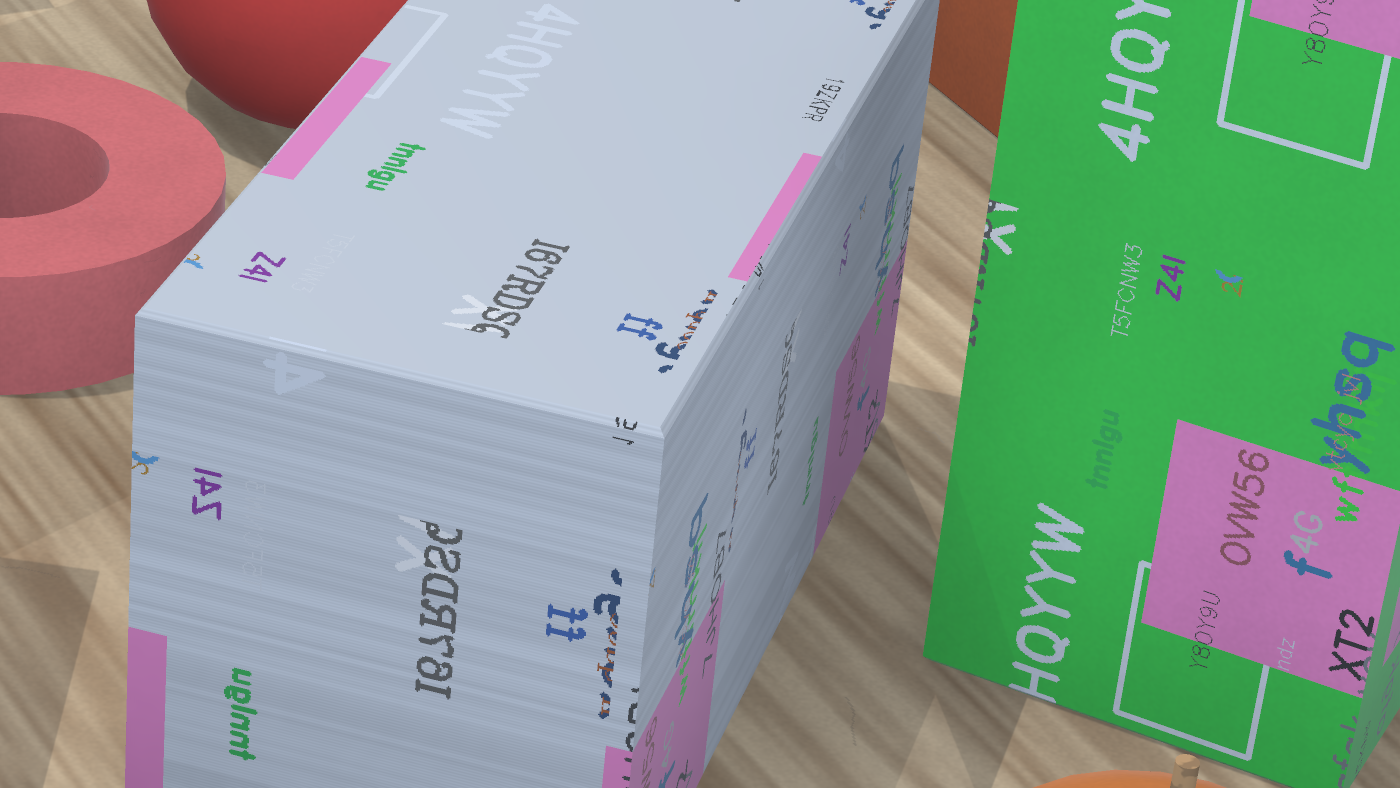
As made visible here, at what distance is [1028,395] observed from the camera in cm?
50.4

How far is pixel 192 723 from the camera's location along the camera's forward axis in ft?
1.55

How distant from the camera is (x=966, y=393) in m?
0.51

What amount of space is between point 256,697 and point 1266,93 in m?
0.14

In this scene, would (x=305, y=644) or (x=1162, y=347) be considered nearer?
(x=305, y=644)

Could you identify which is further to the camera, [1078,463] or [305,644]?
[1078,463]

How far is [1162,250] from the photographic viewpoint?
19.14 inches

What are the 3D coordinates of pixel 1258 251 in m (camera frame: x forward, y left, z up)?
(0.480, -0.066, 0.017)

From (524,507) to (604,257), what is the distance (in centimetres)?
3.7

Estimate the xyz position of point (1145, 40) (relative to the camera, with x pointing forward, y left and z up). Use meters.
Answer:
(0.475, -0.052, 0.042)

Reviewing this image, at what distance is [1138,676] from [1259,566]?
0.03 meters

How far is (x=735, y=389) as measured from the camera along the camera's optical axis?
46.7cm

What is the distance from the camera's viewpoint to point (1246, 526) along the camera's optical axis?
19.61 inches

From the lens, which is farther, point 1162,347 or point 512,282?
point 1162,347

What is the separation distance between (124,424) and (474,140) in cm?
9.7

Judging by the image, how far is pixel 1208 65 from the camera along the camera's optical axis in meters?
0.47

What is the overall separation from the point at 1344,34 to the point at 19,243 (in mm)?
198

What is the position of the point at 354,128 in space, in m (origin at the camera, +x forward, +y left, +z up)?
(0.487, 0.042, 0.032)

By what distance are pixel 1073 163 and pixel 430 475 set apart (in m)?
0.09

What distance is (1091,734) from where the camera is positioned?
0.52 m

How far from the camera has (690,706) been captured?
48.4cm
